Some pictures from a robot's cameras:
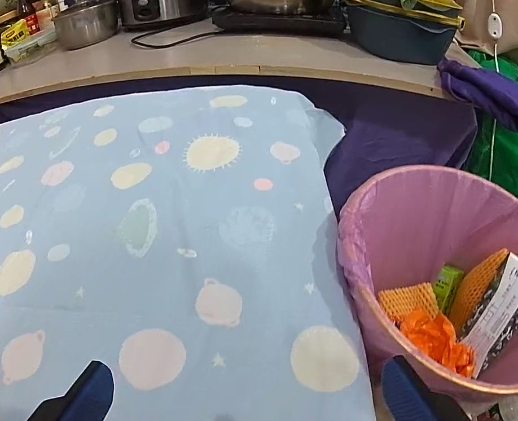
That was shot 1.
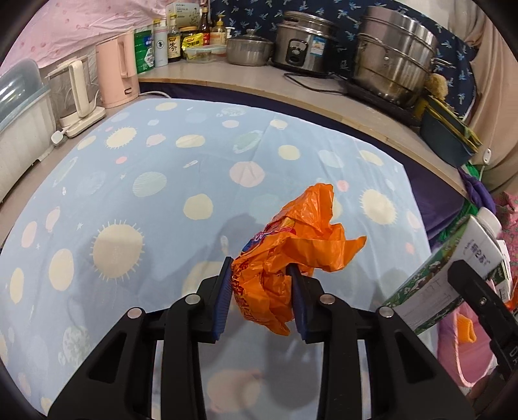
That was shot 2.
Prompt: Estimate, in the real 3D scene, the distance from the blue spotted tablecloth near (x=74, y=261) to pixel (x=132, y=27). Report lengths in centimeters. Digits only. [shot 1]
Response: 75.8

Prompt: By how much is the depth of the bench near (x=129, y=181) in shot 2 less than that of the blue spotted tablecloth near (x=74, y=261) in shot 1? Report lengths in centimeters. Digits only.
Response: 5.5

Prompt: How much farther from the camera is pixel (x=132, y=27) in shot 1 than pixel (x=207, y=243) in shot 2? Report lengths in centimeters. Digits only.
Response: 59.8

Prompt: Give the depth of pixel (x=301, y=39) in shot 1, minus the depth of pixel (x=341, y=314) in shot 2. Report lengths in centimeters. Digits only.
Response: 58.8

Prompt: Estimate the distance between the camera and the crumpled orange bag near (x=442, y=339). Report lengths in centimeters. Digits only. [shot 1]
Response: 24.3

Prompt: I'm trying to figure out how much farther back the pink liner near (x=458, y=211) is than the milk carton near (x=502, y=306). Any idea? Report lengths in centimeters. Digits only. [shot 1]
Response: 8.2

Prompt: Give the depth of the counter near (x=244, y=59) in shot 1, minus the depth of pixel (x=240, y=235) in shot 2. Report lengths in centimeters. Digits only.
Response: 35.3

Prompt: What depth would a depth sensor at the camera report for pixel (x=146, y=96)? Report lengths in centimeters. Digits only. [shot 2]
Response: 49.2

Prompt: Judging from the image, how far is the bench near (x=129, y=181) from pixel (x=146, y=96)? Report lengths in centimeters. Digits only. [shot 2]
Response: 47.0

